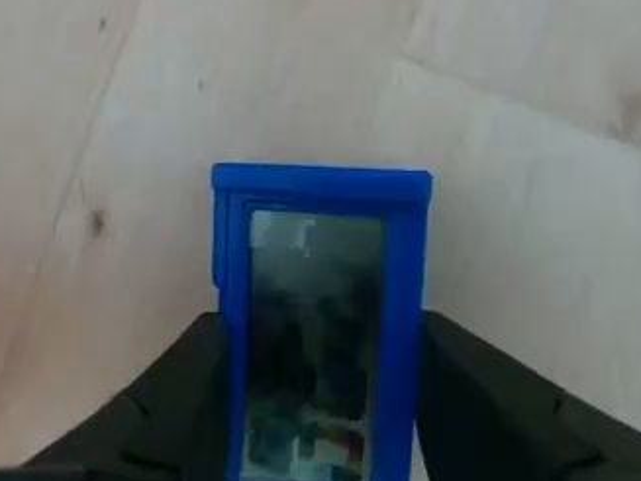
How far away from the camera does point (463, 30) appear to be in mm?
103

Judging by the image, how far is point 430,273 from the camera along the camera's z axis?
0.106m

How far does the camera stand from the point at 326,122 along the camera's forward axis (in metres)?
0.104

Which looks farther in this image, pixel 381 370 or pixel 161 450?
pixel 381 370

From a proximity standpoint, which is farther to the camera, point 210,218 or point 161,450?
point 210,218

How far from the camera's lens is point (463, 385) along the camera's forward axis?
0.273 feet

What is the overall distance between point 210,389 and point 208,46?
0.056 meters

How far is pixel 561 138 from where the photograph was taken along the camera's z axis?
0.105 m

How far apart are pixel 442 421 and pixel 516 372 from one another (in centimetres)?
1.2

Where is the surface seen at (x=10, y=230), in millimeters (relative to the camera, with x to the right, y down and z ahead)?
(-53, -2, 104)

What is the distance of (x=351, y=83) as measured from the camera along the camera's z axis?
10.3 centimetres

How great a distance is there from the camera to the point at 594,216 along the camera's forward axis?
0.350ft

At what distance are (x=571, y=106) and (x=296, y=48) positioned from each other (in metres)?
0.045

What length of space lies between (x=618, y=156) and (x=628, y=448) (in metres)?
0.055

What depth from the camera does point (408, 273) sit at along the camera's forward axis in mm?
94

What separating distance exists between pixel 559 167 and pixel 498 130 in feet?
0.038

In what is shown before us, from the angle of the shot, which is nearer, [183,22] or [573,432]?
[573,432]

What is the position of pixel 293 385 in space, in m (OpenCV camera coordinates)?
(-0.004, 0.022, 0.095)

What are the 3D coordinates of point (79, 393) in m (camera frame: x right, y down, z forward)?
(-0.042, 0.026, 0.107)

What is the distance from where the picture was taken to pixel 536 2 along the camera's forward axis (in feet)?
0.339

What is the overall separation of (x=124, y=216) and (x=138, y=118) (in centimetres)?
1.7
